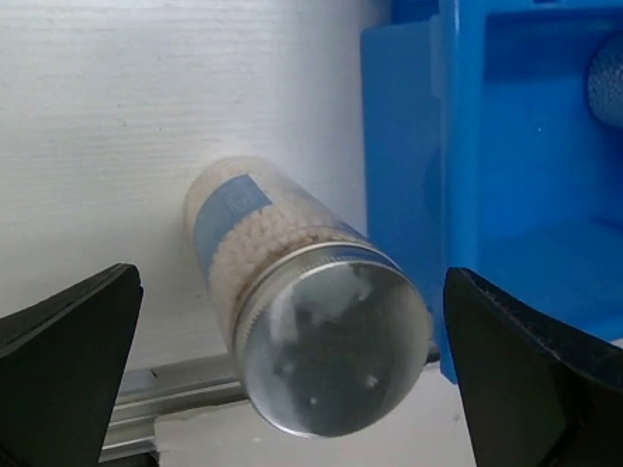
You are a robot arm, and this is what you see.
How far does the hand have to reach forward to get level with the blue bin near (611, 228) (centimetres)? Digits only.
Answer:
13.1
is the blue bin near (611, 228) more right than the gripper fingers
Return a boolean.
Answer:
true
